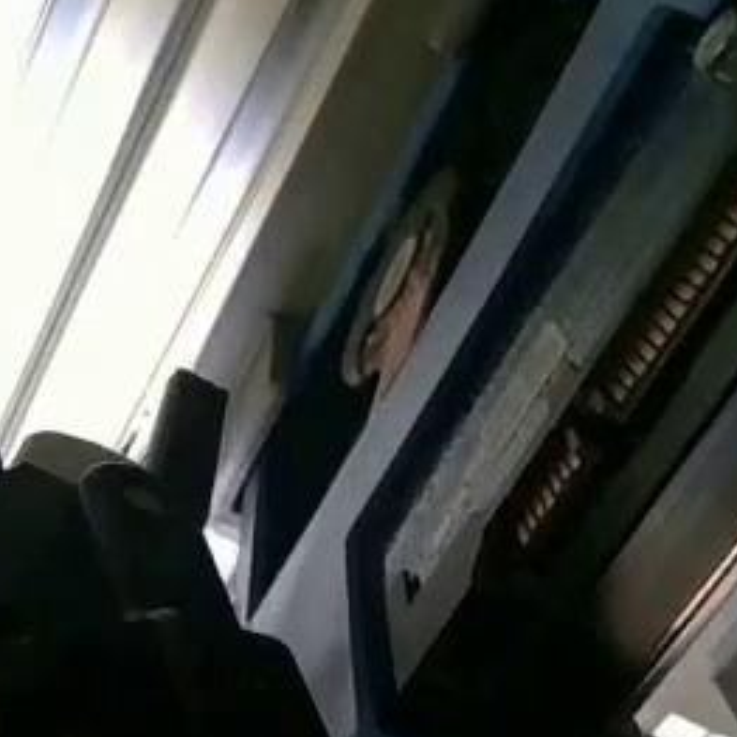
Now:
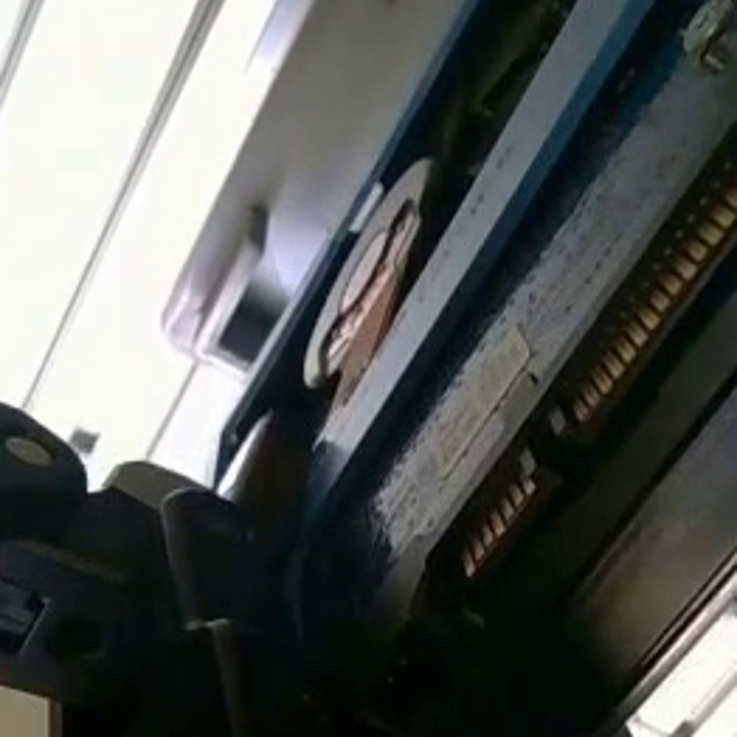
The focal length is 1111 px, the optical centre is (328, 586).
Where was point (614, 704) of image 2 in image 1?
on the gripper
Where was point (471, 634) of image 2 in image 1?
moved
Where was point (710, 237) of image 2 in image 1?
moved
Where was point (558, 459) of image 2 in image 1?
moved
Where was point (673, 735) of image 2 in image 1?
out of view
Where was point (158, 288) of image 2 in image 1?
[126, 393]
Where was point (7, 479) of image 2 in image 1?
on the gripper
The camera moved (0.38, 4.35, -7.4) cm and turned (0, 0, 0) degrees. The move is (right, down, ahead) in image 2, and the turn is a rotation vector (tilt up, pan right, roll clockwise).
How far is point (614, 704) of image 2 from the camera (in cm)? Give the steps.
Match in image 1: it moves with the camera, so can't triangulate
Depth by eye ≈ 10.1 cm
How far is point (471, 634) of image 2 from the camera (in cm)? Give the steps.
Match in image 1: it moved, so can't triangulate
Depth by eye ≈ 10.2 cm
